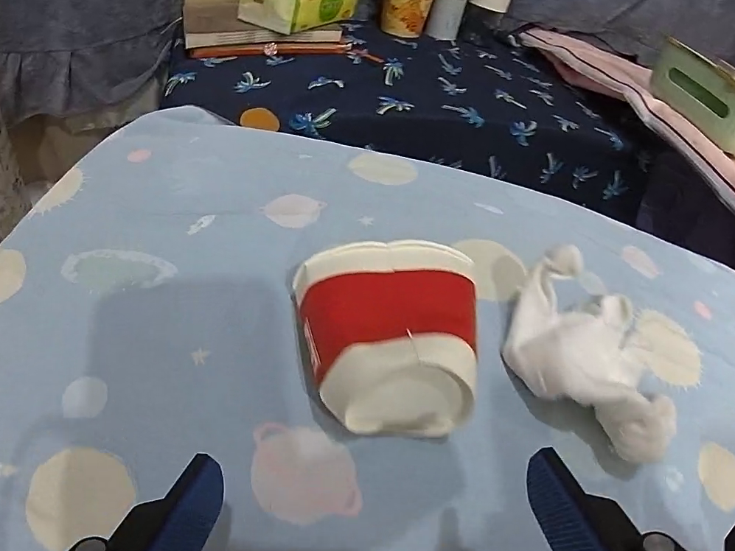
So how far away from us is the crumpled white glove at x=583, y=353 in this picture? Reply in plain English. From the lens, the crumpled white glove at x=583, y=353 is about 19.8 centimeters away.
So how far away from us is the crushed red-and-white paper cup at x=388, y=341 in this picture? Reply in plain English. From the lens, the crushed red-and-white paper cup at x=388, y=341 is about 16.6 centimeters away.
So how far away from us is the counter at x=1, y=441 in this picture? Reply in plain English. From the lens, the counter at x=1, y=441 is about 15.1 centimeters away.
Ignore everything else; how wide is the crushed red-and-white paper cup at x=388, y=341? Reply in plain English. From the image, the width of the crushed red-and-white paper cup at x=388, y=341 is estimated at 6.9 centimeters.
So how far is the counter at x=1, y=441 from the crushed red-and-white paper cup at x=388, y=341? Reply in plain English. The distance from the counter at x=1, y=441 to the crushed red-and-white paper cup at x=388, y=341 is 18.1 centimeters.
